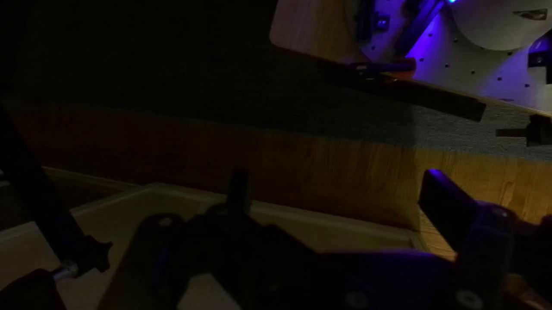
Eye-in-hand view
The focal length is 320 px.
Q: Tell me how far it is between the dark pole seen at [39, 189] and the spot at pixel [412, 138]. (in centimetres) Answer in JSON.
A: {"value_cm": 144}
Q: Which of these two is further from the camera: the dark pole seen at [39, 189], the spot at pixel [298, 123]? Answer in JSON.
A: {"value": "spot at pixel [298, 123]"}
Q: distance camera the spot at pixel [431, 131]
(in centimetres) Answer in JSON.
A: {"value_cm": 145}
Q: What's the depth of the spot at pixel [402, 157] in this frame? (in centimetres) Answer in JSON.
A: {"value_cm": 149}
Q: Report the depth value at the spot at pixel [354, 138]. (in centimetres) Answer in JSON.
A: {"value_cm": 153}
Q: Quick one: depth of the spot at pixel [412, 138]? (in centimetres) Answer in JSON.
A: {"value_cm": 147}
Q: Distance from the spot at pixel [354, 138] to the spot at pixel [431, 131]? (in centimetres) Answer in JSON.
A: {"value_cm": 34}
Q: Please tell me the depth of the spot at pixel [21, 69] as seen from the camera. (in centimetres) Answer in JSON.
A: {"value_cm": 192}
